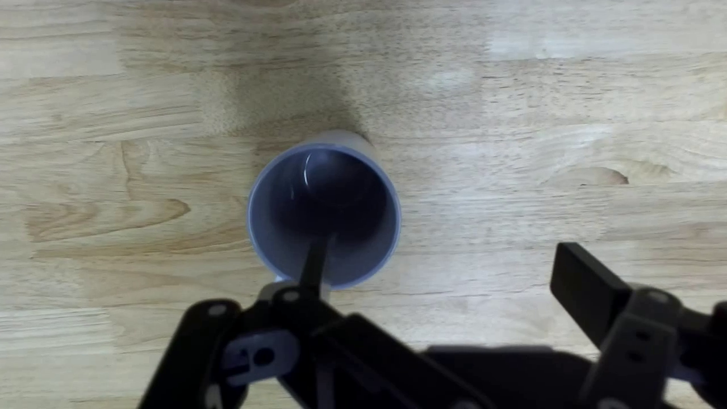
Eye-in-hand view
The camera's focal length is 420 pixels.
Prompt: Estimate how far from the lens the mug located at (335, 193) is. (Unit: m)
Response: about 0.35 m

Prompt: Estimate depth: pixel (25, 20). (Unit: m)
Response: about 0.32 m

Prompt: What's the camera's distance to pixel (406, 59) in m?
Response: about 0.32 m

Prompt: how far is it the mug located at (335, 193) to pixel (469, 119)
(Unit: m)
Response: about 0.13 m

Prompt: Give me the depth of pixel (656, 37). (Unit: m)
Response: about 0.32 m

